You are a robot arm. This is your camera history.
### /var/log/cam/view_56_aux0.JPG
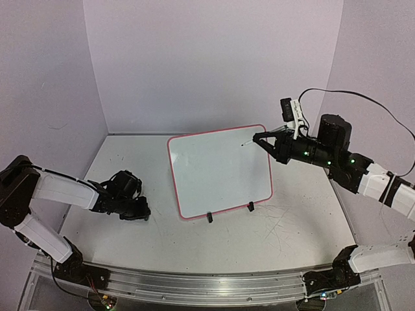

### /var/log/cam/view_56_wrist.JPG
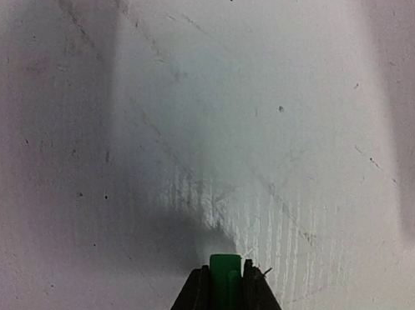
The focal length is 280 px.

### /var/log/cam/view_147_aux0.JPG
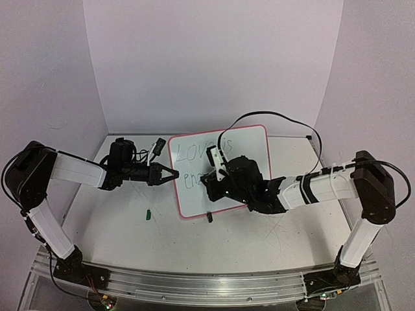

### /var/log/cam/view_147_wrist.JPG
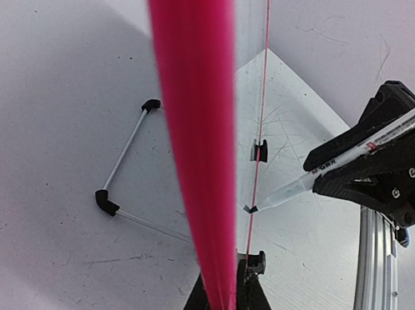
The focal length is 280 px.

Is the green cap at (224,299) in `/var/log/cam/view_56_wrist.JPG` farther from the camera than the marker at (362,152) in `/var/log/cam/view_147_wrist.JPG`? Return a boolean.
False

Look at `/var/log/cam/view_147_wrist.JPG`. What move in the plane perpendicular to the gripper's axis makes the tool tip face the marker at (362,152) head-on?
Right 7.4 cm, then up 1.4 cm.

